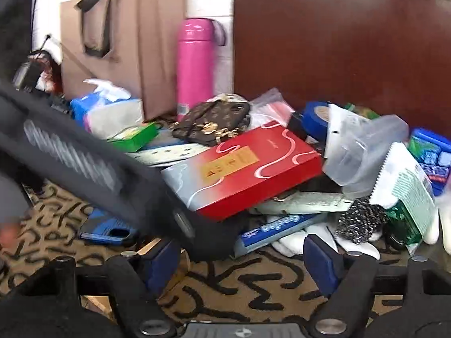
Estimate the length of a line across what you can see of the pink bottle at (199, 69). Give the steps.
Physical size ≈ 6.4 cm
Edge pixels: (177, 68), (214, 70)
Size in the image = √((214 − 177)² + (70 − 68)²) = 37 px
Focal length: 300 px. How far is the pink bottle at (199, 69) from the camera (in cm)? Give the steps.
Distance = focal length × physical size / size in the image = 300 × 6.4 / 37 = 51.9 cm
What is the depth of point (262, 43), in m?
0.446
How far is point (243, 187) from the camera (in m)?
0.231
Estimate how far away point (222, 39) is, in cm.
47.5
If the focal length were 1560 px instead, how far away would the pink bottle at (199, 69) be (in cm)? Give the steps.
Distance = focal length × physical size / size in the image = 1560 × 6.4 / 37 = 269.8 cm
